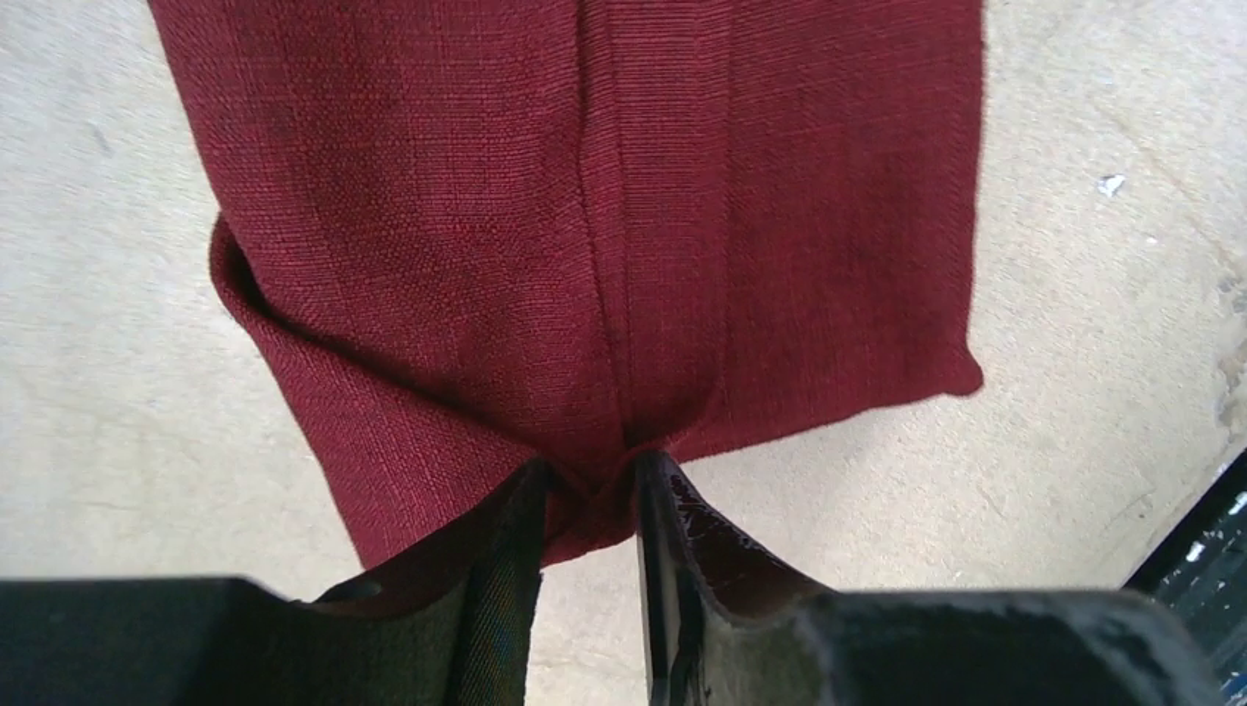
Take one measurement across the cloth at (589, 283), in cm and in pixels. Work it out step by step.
Actual span ≈ 17.3 cm
Opposite edges: (216, 283), (971, 283)
Span in pixels = 971 - 216 = 755 px
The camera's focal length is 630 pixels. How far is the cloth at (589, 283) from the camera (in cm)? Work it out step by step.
Distance from the camera = focal length * actual span / span in pixels = 630 * 17.3 / 755 = 14.4 cm
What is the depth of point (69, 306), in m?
0.141
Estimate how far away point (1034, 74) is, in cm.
14.0
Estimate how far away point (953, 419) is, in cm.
17.8
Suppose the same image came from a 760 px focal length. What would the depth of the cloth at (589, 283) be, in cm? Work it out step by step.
Distance from the camera = focal length * actual span / span in pixels = 760 * 17.3 / 755 = 17.4 cm
